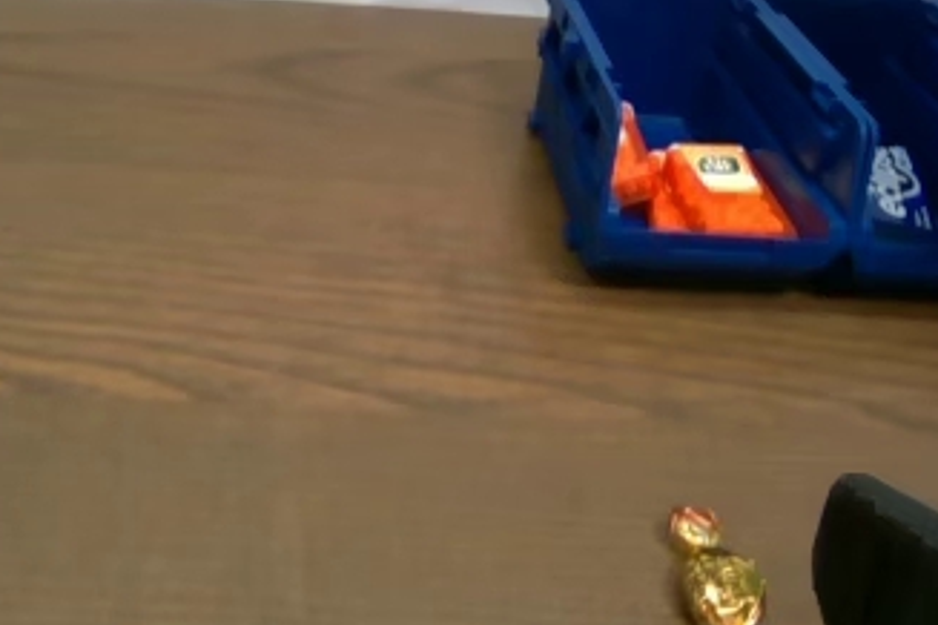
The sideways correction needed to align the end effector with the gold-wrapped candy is ten centimetres right.
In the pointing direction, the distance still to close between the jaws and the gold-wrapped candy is twelve centimetres.
